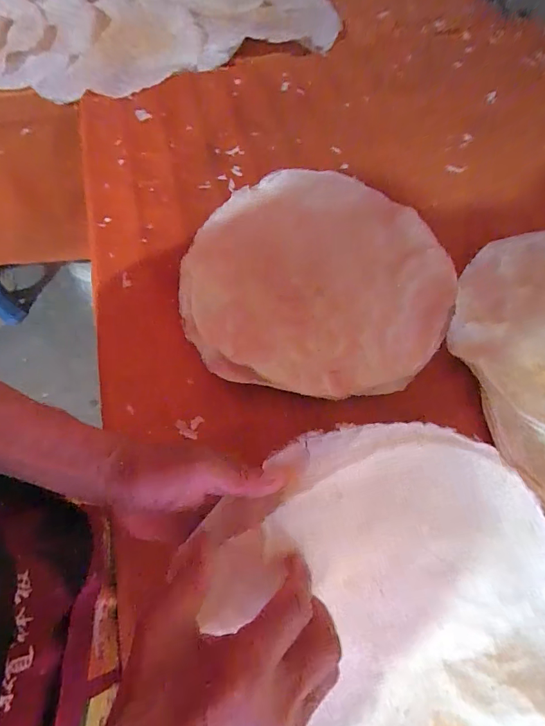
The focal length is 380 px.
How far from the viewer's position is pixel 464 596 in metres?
0.33

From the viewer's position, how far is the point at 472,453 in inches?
12.03

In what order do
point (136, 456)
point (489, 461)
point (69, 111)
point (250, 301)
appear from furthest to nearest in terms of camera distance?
point (69, 111)
point (250, 301)
point (489, 461)
point (136, 456)

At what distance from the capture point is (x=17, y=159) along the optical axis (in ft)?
2.75

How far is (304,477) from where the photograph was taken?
26.5 cm

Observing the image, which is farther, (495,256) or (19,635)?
(495,256)

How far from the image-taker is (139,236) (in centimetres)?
57.2

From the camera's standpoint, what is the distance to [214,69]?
0.77 metres

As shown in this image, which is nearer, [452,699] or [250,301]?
[452,699]

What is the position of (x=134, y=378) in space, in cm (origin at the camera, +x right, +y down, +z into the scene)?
(-17.2, 1.9, 47.7)

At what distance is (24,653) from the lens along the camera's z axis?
0.852 feet

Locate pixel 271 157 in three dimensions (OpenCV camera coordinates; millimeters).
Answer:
(-2, -353, 658)

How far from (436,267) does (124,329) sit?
43.2 centimetres

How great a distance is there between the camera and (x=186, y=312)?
19.51 inches

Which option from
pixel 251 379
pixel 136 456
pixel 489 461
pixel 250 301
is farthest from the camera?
pixel 250 301

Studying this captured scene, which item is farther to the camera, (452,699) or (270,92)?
(270,92)

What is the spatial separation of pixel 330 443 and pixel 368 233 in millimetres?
399

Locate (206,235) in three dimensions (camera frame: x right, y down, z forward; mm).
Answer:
(-95, -184, 554)

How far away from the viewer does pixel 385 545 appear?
11.55 inches

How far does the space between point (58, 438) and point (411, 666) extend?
0.35 meters

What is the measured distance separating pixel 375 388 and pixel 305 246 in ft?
0.76

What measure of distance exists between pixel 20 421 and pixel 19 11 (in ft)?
3.51

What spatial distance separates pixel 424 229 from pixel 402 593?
47.4 centimetres
